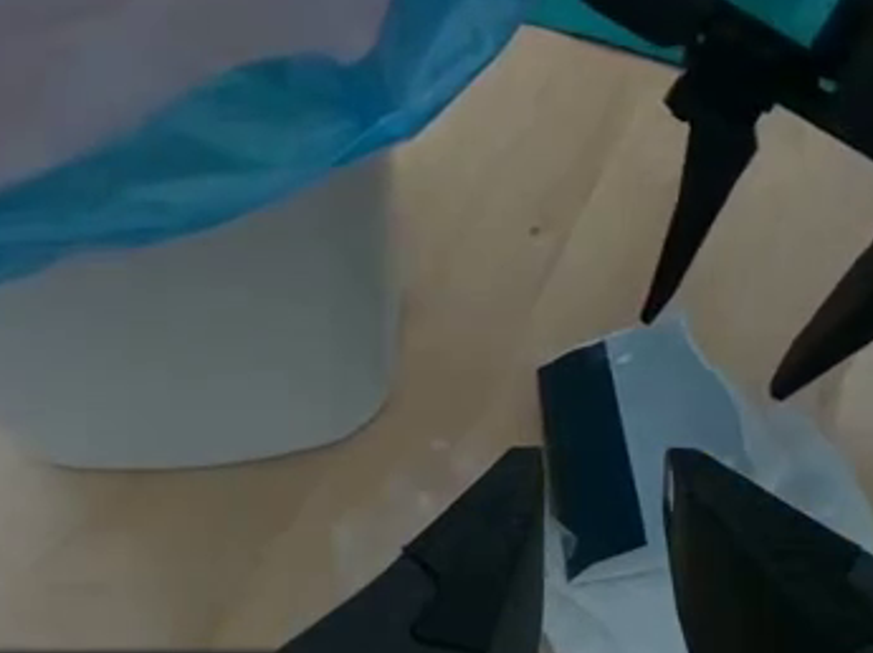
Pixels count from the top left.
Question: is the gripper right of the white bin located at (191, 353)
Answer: yep

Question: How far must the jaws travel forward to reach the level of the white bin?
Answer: 12.0 centimeters

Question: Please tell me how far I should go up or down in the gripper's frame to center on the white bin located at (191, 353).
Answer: down 2.5 centimeters

